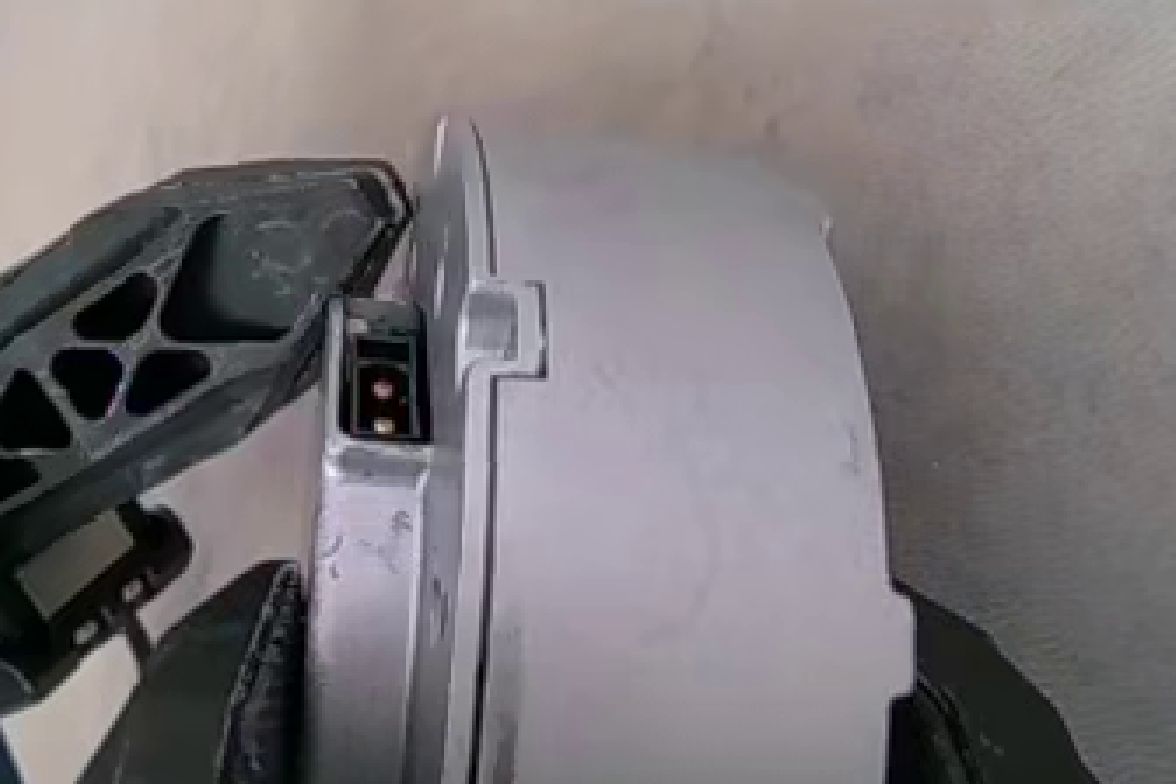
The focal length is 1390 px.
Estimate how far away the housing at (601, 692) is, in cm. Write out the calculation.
Physical size ~ 3.4 cm
Edge pixels: (310, 677), (891, 707)
Size in pixels = sqrt((891 - 310)**2 + (707 - 677)**2) = 582 px
Distance from the camera = focal length * physical size / size in pixels = 1390 * 3.4 / 582 = 8.1 cm
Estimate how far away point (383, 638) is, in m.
0.09
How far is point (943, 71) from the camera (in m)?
0.13
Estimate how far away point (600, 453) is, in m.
0.08
